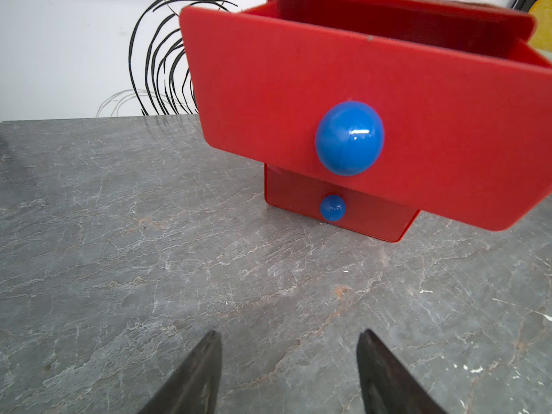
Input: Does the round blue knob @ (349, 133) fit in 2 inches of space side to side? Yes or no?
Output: yes
